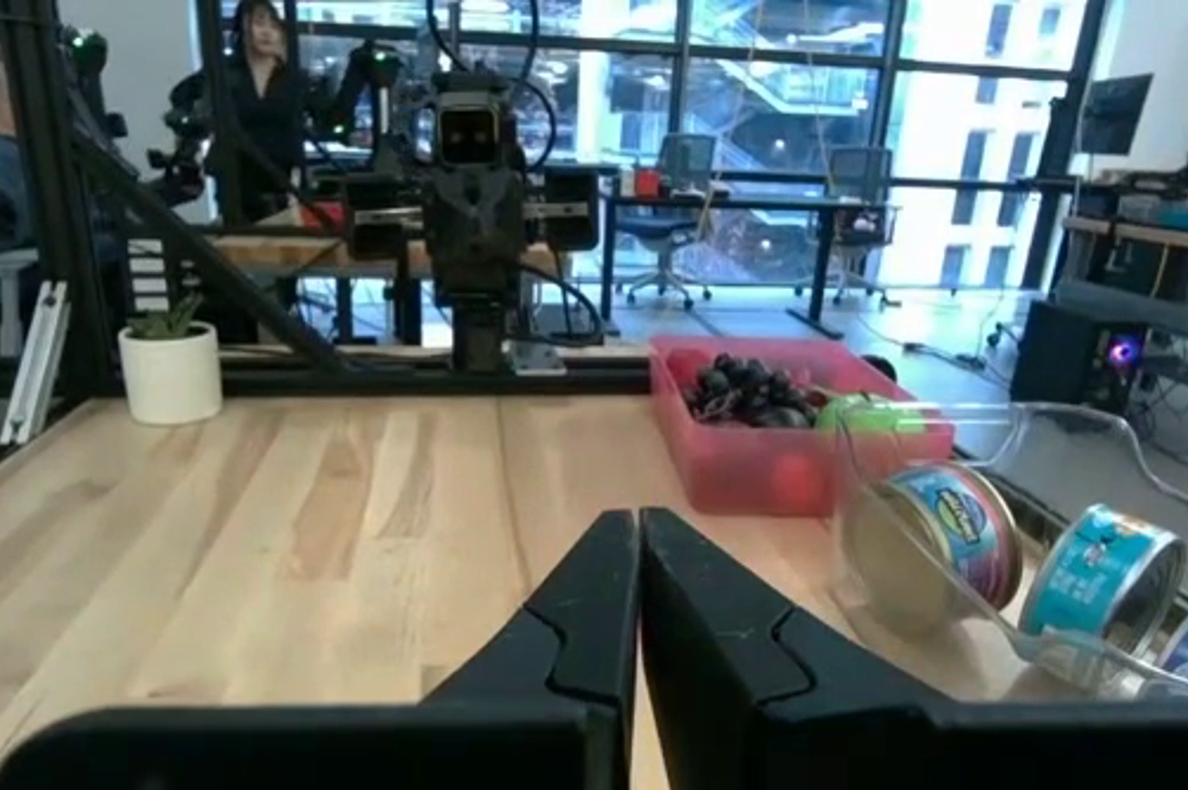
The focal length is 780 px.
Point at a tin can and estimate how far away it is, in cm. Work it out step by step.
Location: (931, 519)
Endpoints: (855, 566), (1012, 523)
Apparent size = √((1012 - 855)² + (566 - 523)²) = 163 px
Physical size ≈ 8.5 cm
Depth = focal length × physical size / apparent size = 780 × 8.5 / 163 = 40.7 cm
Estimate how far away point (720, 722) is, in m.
0.068
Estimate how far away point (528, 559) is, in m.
0.472
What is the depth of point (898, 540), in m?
0.406
